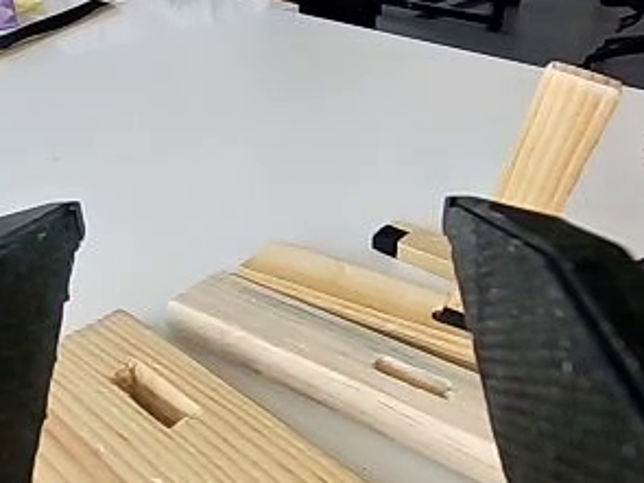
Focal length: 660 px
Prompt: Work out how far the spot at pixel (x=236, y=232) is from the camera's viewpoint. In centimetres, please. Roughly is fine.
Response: About 39 centimetres.

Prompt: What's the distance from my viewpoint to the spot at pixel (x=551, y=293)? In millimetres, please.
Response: About 73 millimetres.

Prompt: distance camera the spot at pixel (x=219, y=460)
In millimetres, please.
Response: About 223 millimetres.

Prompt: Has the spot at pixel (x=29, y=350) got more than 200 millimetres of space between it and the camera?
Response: No.

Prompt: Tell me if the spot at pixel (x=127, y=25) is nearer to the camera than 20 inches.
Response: No.

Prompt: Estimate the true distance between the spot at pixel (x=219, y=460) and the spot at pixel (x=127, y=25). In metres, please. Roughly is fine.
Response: About 0.64 metres.

